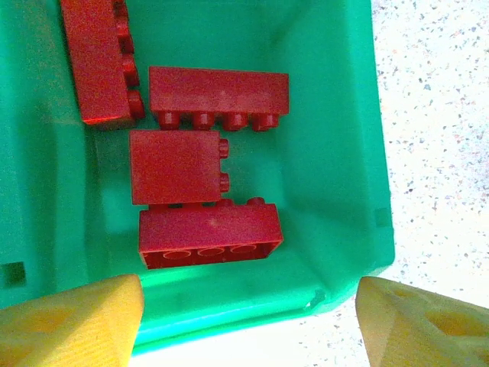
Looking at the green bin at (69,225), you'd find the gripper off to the right in this shot.
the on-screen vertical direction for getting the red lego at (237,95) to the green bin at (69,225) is down
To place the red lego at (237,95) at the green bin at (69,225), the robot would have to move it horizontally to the left in the image.
